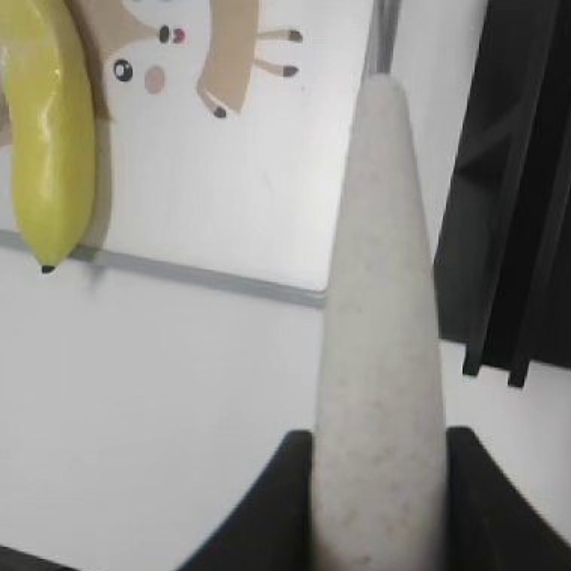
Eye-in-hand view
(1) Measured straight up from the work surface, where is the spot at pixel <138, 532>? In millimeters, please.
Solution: Approx. 0 mm
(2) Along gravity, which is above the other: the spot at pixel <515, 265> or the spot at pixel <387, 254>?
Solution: The spot at pixel <387, 254>
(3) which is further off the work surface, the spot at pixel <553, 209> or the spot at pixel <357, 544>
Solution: The spot at pixel <357, 544>
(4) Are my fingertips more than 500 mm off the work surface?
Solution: No
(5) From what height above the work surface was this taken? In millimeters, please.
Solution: Approx. 342 mm
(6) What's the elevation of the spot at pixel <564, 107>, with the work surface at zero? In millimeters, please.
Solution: Approx. 122 mm
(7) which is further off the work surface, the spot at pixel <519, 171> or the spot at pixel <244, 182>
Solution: The spot at pixel <519, 171>
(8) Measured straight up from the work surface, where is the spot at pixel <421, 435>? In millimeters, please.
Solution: Approx. 245 mm
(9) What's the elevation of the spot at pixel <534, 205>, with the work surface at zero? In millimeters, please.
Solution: Approx. 119 mm
